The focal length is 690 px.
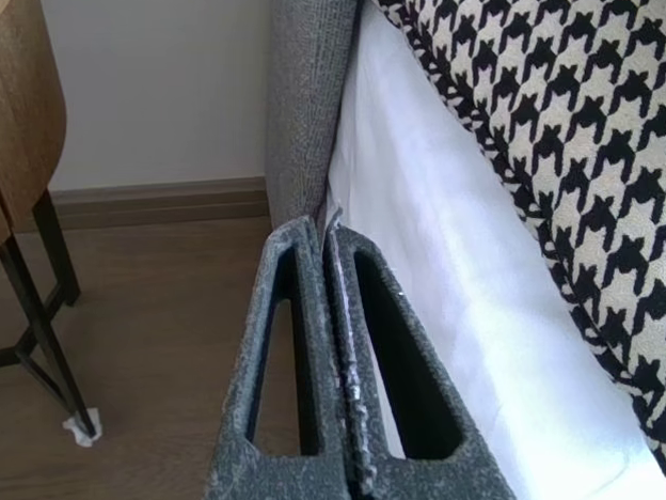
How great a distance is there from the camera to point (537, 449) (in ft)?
0.826

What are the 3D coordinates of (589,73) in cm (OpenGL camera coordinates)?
(7.6, 5.3, -21.7)

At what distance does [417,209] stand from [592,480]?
0.142 meters

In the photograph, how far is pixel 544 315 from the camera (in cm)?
26.8

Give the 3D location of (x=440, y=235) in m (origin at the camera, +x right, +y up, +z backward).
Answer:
(0.046, 0.007, -0.312)

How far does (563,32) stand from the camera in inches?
8.93

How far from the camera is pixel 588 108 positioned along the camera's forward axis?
0.213 m

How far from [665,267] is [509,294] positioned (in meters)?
0.088

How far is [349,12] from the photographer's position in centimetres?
42.8

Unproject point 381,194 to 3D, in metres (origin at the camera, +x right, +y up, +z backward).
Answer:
(0.026, 0.032, -0.398)

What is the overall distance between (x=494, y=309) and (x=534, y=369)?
0.095 feet

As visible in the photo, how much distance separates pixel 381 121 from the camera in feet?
1.268

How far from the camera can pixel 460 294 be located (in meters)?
0.294

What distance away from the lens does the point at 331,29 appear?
0.437 metres

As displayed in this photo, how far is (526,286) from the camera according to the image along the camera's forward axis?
0.275 meters
